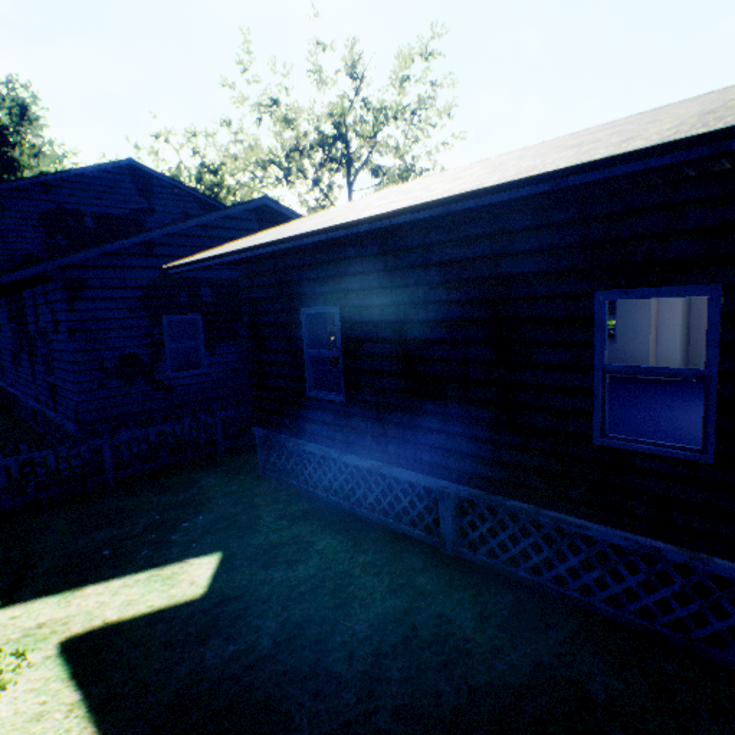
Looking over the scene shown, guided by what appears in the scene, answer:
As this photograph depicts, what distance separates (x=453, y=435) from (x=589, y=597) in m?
2.40

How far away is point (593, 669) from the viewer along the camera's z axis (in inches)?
171

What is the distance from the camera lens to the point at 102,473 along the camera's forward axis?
10816 millimetres

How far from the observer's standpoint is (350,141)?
35.4m

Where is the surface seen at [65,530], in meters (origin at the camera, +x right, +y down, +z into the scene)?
(-5.21, 2.81, 8.02)

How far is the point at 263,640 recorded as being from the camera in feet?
16.5

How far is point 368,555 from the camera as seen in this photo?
6.59 meters

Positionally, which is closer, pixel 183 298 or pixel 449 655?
pixel 449 655

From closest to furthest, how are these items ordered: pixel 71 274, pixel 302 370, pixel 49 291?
pixel 302 370, pixel 71 274, pixel 49 291

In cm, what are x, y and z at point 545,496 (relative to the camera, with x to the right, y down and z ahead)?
(207, 150, 531)

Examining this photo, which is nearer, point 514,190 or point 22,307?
point 514,190

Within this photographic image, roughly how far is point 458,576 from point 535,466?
6.08 ft

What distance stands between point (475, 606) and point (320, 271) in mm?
5389

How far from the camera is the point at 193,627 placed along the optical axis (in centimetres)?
531

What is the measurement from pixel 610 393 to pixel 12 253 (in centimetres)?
2105

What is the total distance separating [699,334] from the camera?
43.3 feet

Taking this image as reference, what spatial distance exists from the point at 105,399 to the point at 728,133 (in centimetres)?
1195

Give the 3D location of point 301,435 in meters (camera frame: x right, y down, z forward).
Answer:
(-1.25, 1.28, 8.74)

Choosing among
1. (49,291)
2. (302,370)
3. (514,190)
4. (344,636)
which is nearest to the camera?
(514,190)

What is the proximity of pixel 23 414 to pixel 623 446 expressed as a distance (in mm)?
20416

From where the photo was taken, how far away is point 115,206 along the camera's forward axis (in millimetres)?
19914

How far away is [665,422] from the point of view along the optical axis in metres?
8.81

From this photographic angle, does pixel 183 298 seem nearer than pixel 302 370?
No
